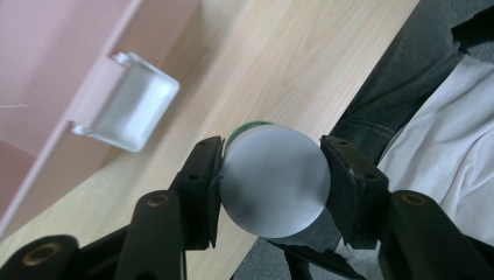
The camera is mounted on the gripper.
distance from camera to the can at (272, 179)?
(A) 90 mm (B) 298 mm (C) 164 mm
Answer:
A
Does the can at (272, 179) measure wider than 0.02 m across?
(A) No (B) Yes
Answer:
B
